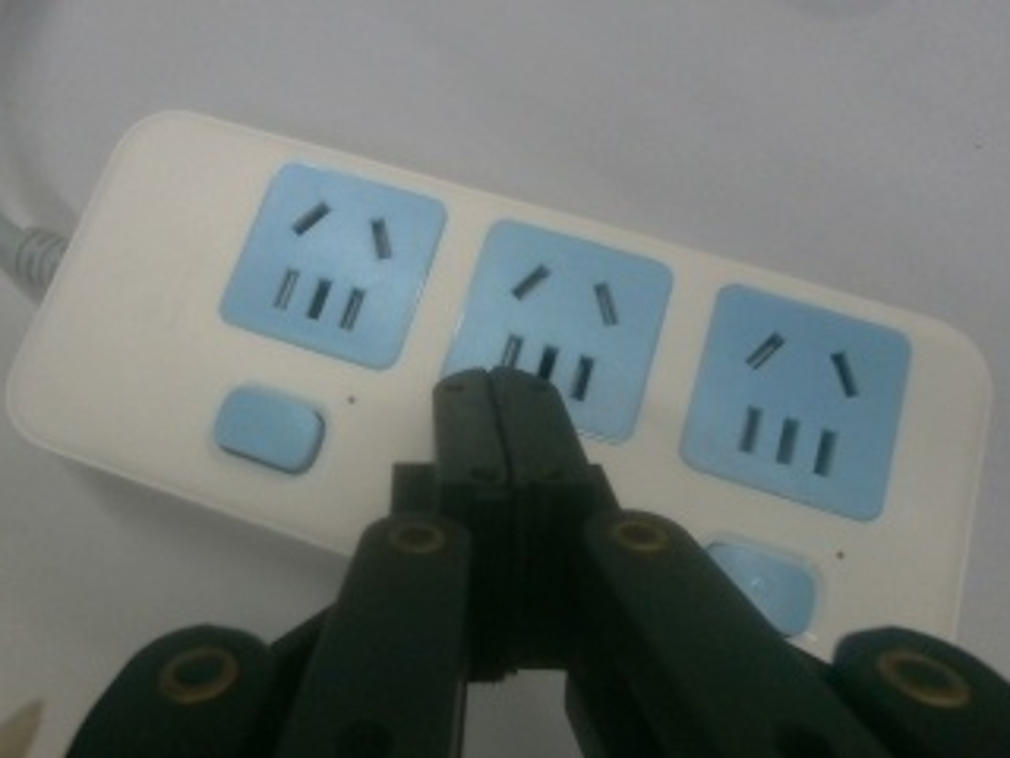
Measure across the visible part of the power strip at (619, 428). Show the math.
Real size ≈ 16.4 cm
Edges: (59, 275), (969, 524)
Size in pixels = sqrt((969 - 59)^2 + (524 - 275)^2) = 943 px
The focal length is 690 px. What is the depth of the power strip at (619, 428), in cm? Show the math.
Depth = focal length * real size / size in pixels = 690 * 16.4 / 943 = 12.0 cm
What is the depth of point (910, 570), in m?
0.110
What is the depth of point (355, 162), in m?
0.130
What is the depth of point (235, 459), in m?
0.118
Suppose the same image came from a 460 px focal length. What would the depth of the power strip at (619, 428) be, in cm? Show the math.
Depth = focal length * real size / size in pixels = 460 * 16.4 / 943 = 8.0 cm
